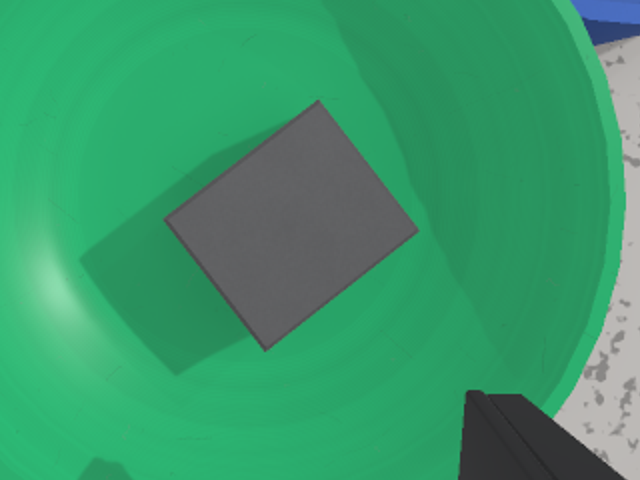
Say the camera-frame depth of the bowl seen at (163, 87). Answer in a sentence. Measured from the camera, the bowl seen at (163, 87) is 5.7 inches away.
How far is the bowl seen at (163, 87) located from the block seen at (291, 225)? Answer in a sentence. The segment joining the bowl seen at (163, 87) and the block seen at (291, 225) has a length of 1.8 inches.
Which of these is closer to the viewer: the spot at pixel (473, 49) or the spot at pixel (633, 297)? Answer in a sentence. The nearer to the camera, of the spot at pixel (473, 49) and the spot at pixel (633, 297), is the spot at pixel (473, 49).
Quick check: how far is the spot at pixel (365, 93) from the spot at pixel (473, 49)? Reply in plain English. Straight-line distance, the spot at pixel (365, 93) to the spot at pixel (473, 49): 1.0 inches.
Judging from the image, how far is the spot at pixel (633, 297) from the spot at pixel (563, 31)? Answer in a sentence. Measured point to point, the spot at pixel (633, 297) and the spot at pixel (563, 31) are 2.8 inches apart.
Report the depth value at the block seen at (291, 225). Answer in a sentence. Along the camera's viewing axis, the block seen at (291, 225) is 5.2 inches out.
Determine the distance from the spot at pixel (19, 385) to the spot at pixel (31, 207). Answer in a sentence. The estimated distance from the spot at pixel (31, 207) to the spot at pixel (19, 385) is 1.5 inches.
